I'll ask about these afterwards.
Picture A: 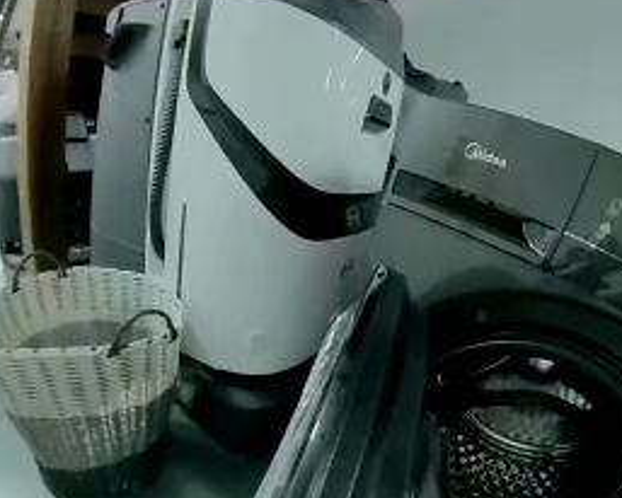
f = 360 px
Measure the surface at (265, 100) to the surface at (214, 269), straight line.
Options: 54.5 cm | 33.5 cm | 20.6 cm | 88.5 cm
33.5 cm
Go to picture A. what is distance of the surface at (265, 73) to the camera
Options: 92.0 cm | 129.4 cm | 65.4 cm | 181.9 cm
65.4 cm
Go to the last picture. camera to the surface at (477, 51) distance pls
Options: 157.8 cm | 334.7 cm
157.8 cm
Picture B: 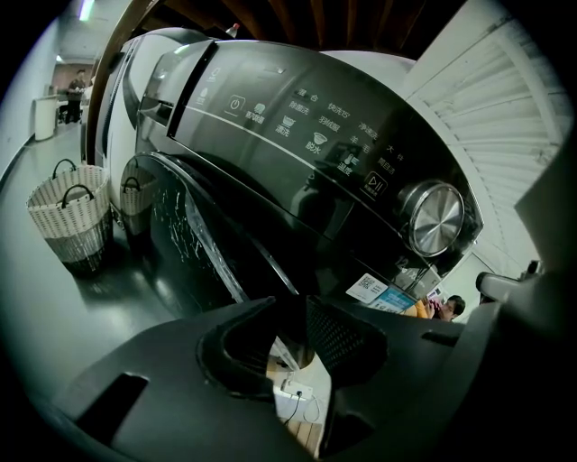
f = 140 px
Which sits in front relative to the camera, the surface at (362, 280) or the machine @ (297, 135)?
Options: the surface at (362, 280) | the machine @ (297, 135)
the machine @ (297, 135)
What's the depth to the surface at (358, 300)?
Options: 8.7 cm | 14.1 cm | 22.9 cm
14.1 cm
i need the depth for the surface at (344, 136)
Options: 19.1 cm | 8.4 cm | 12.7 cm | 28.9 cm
8.4 cm
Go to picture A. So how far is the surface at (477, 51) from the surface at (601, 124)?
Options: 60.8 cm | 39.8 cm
60.8 cm
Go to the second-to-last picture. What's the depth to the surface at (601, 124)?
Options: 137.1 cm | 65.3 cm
137.1 cm
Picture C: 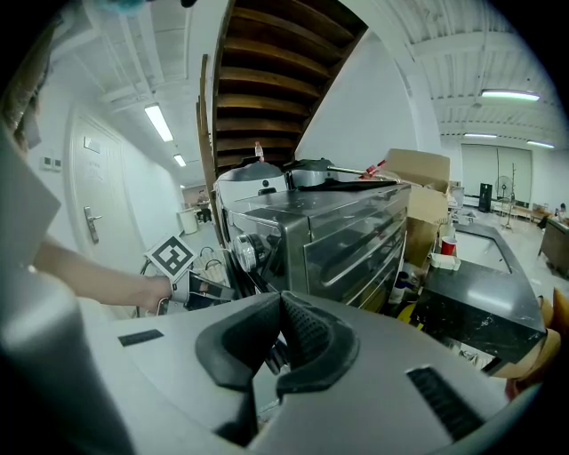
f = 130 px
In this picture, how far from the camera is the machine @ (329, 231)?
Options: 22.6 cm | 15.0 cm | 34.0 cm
15.0 cm
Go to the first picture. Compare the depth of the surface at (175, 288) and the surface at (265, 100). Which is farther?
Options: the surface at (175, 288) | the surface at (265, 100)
the surface at (175, 288)
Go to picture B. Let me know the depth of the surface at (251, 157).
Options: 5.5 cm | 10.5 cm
10.5 cm
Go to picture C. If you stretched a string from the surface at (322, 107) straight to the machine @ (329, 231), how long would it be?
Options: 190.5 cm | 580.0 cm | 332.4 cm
190.5 cm
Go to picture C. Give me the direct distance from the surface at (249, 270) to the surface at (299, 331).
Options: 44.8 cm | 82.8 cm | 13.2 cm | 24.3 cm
13.2 cm
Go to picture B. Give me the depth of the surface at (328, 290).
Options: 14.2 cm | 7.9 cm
14.2 cm
